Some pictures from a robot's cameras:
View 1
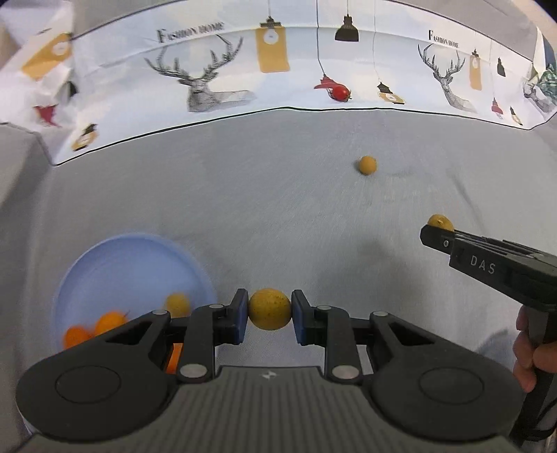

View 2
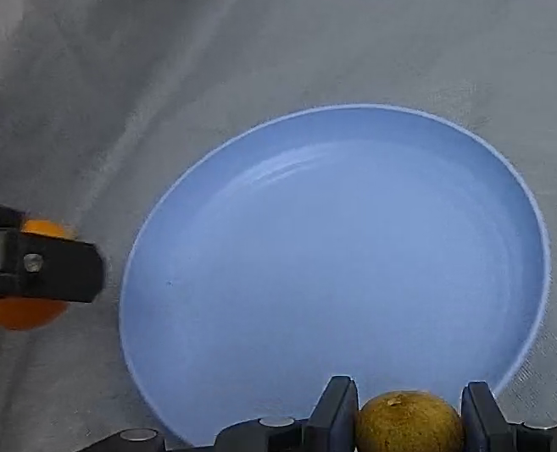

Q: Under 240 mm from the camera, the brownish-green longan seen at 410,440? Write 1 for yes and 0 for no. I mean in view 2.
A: 1
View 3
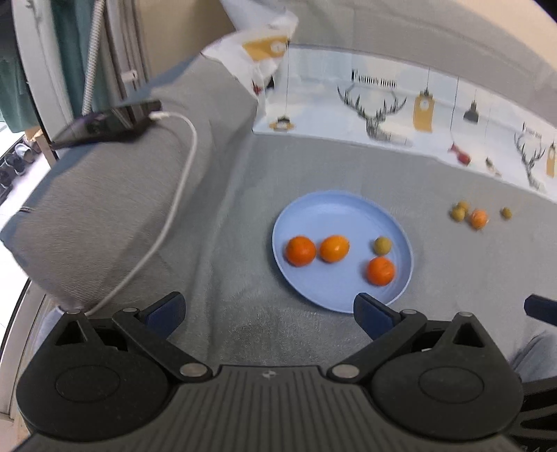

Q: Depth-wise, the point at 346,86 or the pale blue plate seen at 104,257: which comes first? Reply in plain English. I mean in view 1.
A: That would be the pale blue plate seen at 104,257.
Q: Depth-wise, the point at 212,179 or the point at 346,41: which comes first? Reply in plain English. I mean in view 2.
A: I'd say the point at 212,179.
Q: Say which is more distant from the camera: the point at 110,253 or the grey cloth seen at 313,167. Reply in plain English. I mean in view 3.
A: The grey cloth seen at 313,167, by depth.
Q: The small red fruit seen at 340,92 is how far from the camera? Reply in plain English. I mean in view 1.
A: 402 mm.
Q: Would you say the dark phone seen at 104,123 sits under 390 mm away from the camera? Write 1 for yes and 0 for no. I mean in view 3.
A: 1
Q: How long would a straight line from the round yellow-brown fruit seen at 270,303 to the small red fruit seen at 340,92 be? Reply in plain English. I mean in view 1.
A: Straight line: 413 mm.
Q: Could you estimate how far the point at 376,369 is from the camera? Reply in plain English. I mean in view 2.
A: It's roughly 253 mm from the lens.
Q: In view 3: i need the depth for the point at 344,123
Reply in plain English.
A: Around 570 mm.
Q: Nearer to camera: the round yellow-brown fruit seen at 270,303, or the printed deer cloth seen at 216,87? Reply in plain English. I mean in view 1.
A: the round yellow-brown fruit
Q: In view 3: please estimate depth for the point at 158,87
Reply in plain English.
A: It's roughly 293 mm from the lens.
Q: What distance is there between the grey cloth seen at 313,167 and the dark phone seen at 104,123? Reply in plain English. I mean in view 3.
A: approx 352 mm
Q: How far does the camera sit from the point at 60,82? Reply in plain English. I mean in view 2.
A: Approximately 357 mm.
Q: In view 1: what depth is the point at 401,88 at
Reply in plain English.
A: Looks like 453 mm.
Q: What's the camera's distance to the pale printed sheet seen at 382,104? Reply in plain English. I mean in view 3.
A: 566 mm from the camera.
